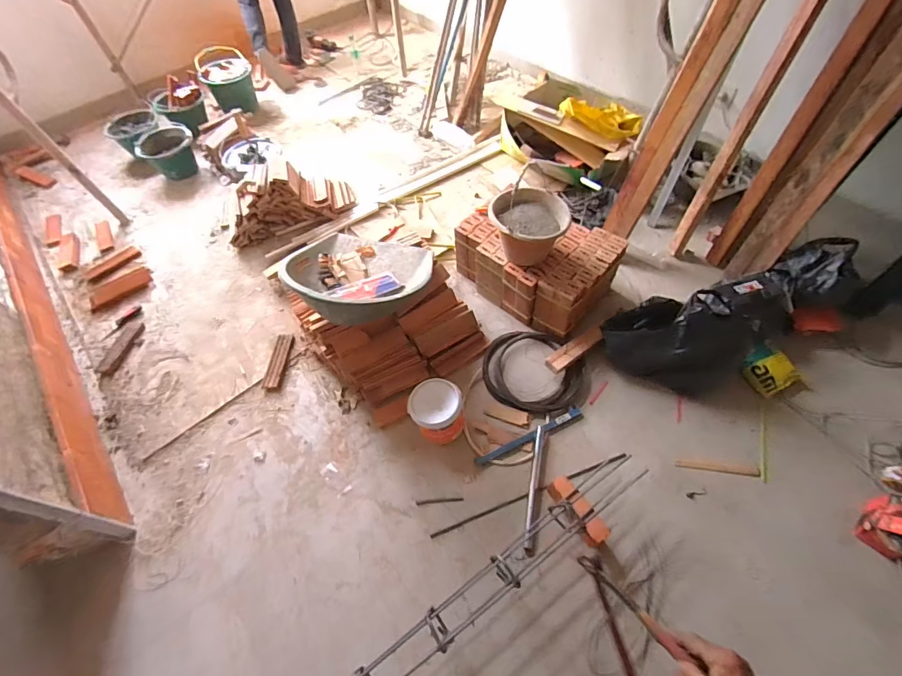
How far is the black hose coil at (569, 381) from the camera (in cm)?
146.1
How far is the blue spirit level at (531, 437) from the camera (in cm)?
134.9
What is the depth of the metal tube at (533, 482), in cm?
125.7
